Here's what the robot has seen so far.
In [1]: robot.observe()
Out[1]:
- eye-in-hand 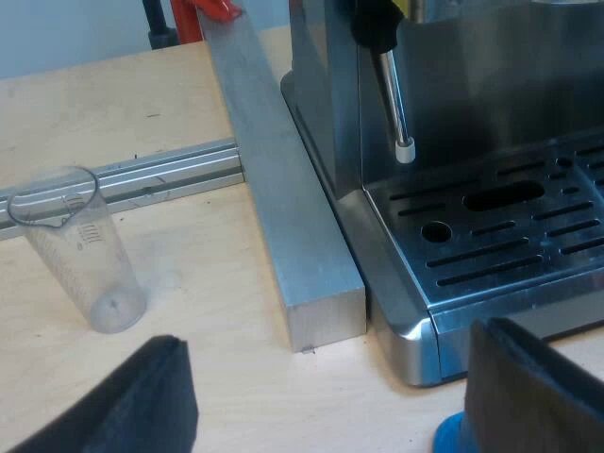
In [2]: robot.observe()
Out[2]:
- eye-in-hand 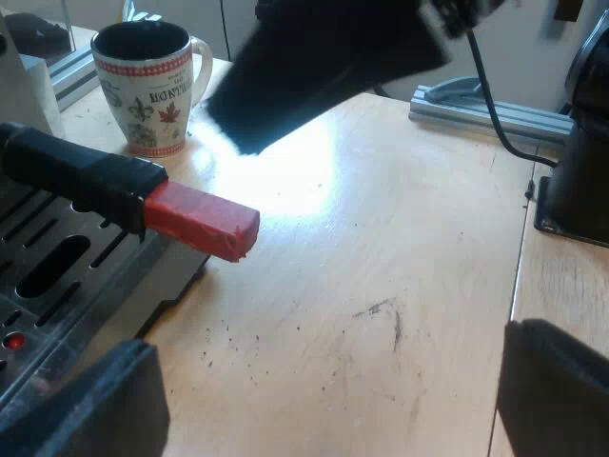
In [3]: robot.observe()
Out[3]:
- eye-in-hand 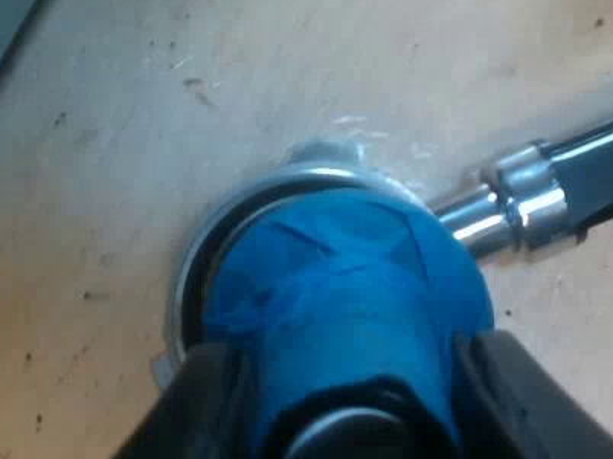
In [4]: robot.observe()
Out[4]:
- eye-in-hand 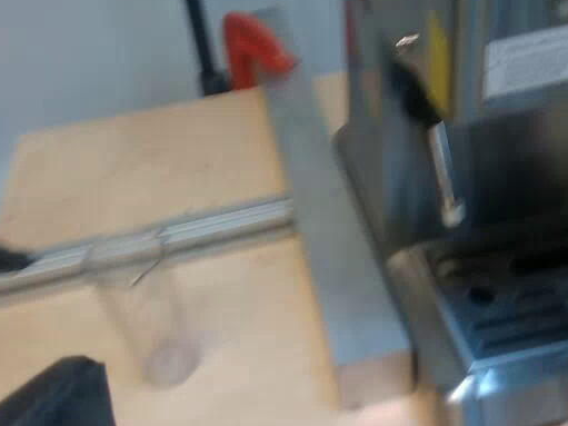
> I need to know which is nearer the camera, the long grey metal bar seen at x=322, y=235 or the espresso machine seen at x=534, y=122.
The espresso machine
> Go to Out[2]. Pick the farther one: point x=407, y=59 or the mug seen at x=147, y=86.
The mug seen at x=147, y=86
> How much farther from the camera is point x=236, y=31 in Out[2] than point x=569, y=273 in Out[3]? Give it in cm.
103.8 cm
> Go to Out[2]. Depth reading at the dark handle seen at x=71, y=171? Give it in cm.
25.0 cm
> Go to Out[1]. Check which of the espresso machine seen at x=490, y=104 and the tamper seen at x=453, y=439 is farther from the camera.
The espresso machine
